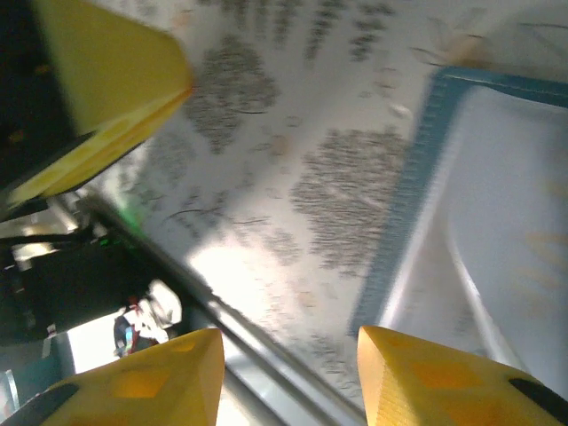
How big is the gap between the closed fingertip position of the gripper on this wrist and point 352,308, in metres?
0.058

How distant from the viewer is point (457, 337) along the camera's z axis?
4.53 inches

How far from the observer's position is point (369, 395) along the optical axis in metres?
0.084

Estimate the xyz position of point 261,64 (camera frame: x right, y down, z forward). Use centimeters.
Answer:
(-1.1, -6.6, 15.4)

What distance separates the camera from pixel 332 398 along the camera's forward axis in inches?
6.46

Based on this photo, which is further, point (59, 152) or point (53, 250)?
point (53, 250)

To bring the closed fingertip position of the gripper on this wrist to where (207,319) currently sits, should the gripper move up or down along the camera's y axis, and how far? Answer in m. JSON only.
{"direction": "down", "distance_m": 0.035}

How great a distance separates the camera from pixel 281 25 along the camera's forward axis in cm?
14.2

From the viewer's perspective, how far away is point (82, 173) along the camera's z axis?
113 mm

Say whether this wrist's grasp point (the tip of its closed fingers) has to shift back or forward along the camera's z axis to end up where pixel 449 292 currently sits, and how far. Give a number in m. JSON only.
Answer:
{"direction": "forward", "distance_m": 0.020}

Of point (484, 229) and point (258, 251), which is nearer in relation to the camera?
point (484, 229)

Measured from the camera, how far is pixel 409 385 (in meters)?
0.062

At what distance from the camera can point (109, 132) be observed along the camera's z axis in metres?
0.093

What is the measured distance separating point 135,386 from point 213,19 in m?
0.164

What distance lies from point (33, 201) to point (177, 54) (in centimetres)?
6.6

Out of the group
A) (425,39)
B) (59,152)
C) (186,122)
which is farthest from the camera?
(186,122)

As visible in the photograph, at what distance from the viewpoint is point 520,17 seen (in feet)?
0.293

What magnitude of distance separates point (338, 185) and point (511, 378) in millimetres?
88

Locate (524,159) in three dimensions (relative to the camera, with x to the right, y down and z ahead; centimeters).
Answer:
(6.1, -1.4, 8.8)

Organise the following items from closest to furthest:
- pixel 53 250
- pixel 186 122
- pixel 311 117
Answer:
pixel 311 117 < pixel 186 122 < pixel 53 250

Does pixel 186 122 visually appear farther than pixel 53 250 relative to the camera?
No

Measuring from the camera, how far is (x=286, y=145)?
6.02 inches

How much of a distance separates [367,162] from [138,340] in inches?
10.14

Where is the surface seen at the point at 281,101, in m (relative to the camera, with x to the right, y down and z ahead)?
(-0.002, -0.048, 0.150)

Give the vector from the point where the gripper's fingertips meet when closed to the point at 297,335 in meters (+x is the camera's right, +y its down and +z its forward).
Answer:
(0.004, 0.026, 0.079)

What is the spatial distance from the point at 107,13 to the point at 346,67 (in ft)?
0.255

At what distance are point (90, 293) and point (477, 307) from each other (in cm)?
25.1
